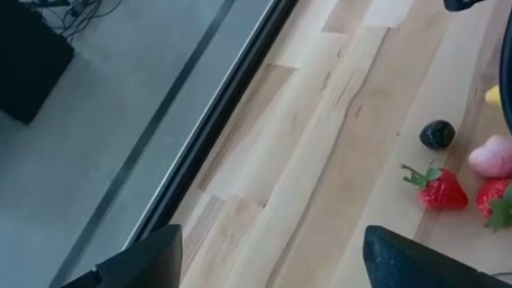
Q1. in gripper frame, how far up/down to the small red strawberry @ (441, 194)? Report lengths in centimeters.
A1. 4.9 down

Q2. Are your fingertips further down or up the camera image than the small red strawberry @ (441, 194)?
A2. down

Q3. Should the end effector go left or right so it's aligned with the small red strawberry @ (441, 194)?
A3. right

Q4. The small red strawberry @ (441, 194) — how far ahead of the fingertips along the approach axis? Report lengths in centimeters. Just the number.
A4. 15.3

